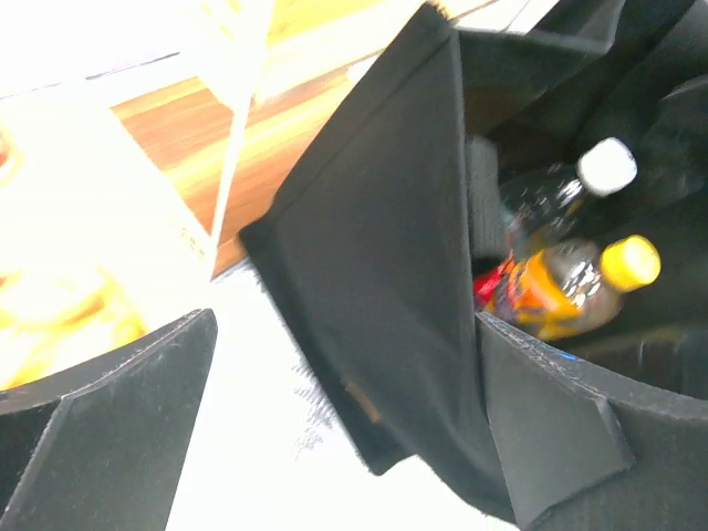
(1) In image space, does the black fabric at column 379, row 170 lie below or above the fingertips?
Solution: above
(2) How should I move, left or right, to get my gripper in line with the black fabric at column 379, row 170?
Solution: right
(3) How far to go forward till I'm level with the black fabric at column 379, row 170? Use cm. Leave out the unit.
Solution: 9.7
